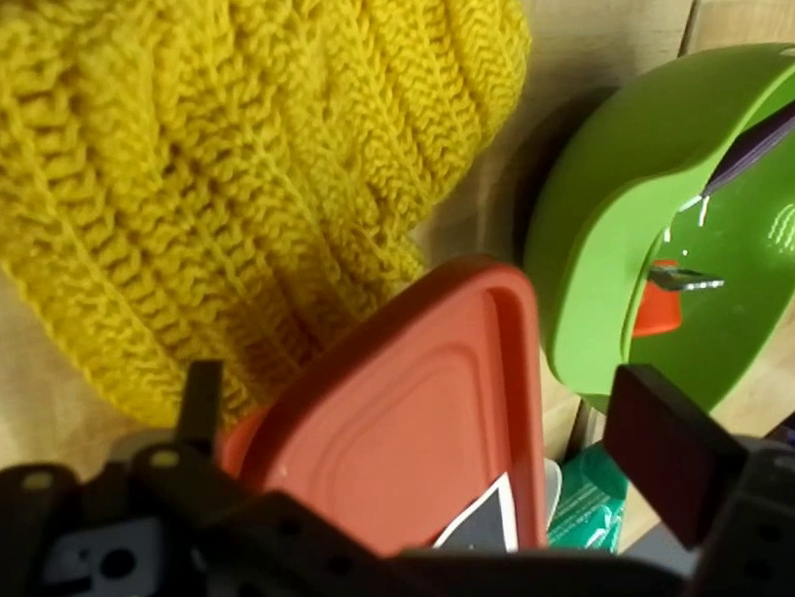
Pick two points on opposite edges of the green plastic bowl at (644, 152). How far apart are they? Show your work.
True size ≈ 15.4 cm
Edges: (604, 395), (751, 44)
Size in the image = √((751 - 604)² + (395 - 44)²) = 381 px
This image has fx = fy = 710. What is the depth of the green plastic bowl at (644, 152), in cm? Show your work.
Depth = focal length · true size / size in the image = 710 · 15.4 / 381 = 28.7 cm
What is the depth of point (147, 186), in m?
0.18
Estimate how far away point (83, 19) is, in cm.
14.4
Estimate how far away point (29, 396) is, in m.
0.22
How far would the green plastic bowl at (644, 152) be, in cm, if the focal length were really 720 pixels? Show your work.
Depth = focal length · true size / size in the image = 720 · 15.4 / 381 = 29.1 cm
